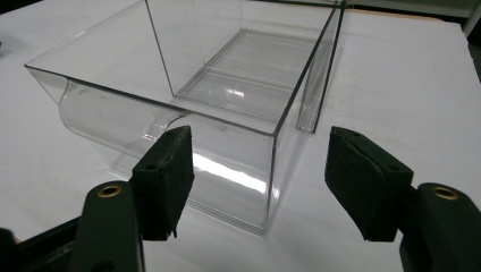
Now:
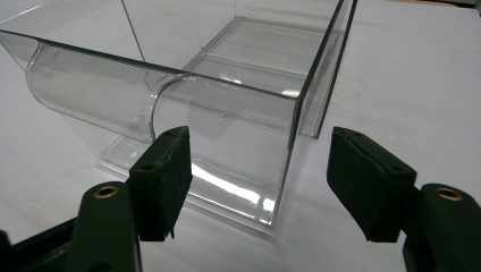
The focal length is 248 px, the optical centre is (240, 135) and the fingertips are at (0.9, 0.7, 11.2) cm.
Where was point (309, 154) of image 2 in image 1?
[306, 146]
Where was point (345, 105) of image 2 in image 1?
[339, 106]
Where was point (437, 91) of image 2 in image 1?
[420, 94]
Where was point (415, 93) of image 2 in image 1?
[401, 96]
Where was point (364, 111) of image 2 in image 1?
[356, 111]
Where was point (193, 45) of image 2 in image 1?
[196, 61]
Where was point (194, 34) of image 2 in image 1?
[198, 49]
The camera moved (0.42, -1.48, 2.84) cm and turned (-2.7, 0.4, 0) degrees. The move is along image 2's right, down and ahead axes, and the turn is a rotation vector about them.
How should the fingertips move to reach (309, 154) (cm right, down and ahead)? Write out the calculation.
Same point in image 1: (306, 146)
Lens distortion: small
With the camera's turn undone = (306, 146) rotated by (2.7, -0.4, 0) degrees = (304, 134)
Parallax in y = 134 − 154 = -20 px
Pixels from centre = 134 − 135 = -1 px
Depth = (focal length × move down − pixels from centre × move ahead) / parallax = (248 × (-1.48) − (-1) × 2.84) / (-20) = (-367.04 − (-2.84)) / (-20) = -364.2 / (-20) = 18.2 cm
Right of the camera = (x − centre x) × depth / focal length = (309 − 240) × 18.2 / 248 = 5.1 cm
Down from the camera = (y − centre y) × depth / focal length = (154 − 135) × 18.2 / 248 = 1.4 cm
Offset = (right, down, depth) − fingertips = (5.1, 1.4, 18.2) − (0.9, 0.7, 11.2) = (4.2, 0.7, 7.0) cm
Would the fingertips close on that exact spot? no
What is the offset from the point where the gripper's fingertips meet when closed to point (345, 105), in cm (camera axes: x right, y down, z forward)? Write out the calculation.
Same point in image 1: (339, 106)
Lens distortion: small
With the camera's turn undone = (339, 106) rotated by (2.7, -0.4, 0) degrees = (338, 94)
Parallax in y = 94 − 105 = -11 px
Pixels from centre = 94 − 135 = -41 px
Depth = (focal length × move down − pixels from centre × move ahead) / parallax = (248 × (-1.48) − (-41) × 2.84) / (-11) = (-367.04 − (-116.44)) / (-11) = -250.6 / (-11) = 22.8 cm
Right of the camera ≈ 9.8 cm
Down from the camera ≈ -2.8 cm
Offset = (right, down, depth) − fingertips = (9.8, -2.8, 22.8) − (0.9, 0.7, 11.2) = (8.9, -3.5, 11.6) cm
Would the fingertips close on that exact spot? no
